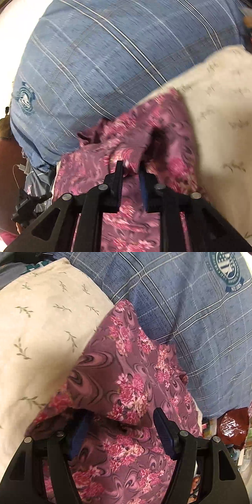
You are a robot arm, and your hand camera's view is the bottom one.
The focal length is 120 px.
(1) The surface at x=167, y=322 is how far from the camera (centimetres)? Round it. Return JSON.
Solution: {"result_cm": 24}
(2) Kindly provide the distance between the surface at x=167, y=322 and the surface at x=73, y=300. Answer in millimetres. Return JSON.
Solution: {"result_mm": 198}
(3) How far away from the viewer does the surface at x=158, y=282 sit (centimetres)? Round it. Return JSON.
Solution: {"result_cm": 18}
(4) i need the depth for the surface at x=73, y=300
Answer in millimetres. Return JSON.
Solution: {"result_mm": 130}
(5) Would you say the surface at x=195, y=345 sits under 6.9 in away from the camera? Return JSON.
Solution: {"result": false}
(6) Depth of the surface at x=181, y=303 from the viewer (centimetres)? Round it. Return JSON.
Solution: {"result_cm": 20}
